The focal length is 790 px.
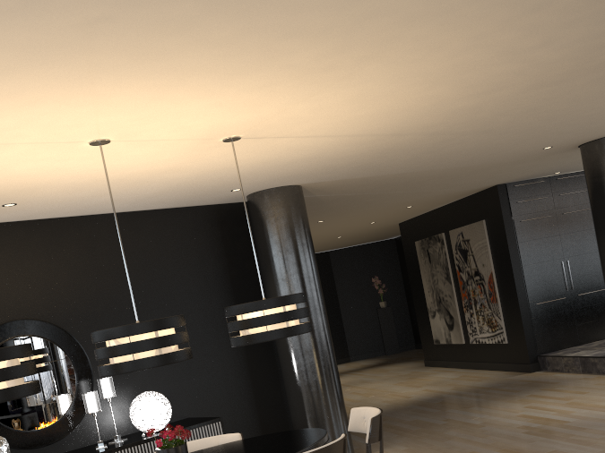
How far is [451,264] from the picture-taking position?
1299 centimetres

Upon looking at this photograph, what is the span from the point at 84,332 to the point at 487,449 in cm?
369

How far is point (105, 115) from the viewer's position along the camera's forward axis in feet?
13.7

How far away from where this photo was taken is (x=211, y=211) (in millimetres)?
7915

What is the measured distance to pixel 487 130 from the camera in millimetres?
6746

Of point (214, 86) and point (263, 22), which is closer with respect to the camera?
point (263, 22)

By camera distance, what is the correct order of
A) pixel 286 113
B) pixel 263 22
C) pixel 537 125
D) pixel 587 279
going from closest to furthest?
pixel 263 22
pixel 286 113
pixel 537 125
pixel 587 279

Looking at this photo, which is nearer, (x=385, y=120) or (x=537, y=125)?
(x=385, y=120)

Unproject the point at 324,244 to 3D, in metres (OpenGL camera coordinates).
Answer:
(0.47, -0.39, -16.79)

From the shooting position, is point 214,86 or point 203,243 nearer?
point 214,86

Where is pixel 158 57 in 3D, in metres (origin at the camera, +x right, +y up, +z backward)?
(-0.60, 0.70, -3.49)

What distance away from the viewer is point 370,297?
1899cm

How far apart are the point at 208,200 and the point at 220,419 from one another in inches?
82.4

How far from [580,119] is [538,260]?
14.7 feet

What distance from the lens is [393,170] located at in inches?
315

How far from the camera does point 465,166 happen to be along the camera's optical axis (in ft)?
28.8

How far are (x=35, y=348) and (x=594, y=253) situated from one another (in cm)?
820

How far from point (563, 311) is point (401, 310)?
7.85 metres

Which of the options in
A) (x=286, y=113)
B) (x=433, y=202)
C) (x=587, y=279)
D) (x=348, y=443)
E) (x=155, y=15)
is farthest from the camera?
(x=433, y=202)

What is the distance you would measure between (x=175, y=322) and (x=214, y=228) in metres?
3.47

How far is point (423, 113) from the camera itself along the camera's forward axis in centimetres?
559

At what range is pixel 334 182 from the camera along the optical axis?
8037 mm

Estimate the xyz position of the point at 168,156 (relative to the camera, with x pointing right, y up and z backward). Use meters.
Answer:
(-0.89, 0.46, -5.41)
